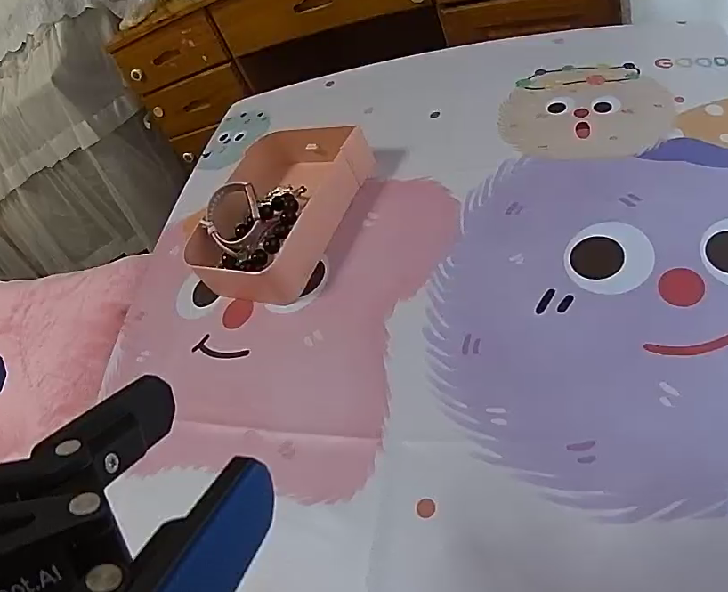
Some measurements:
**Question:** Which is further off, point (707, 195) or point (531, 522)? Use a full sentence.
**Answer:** Of the two, point (707, 195) and point (531, 522), the farther is point (707, 195).

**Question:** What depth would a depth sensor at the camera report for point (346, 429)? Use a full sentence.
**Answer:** By my estimate, point (346, 429) is 37.4 centimetres from the camera.

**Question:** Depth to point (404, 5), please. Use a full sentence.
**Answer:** In this image, the depth of point (404, 5) is roughly 98.1 centimetres.

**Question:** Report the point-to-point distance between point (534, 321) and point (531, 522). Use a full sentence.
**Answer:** The 3D distance between point (534, 321) and point (531, 522) comes to 13.9 centimetres.

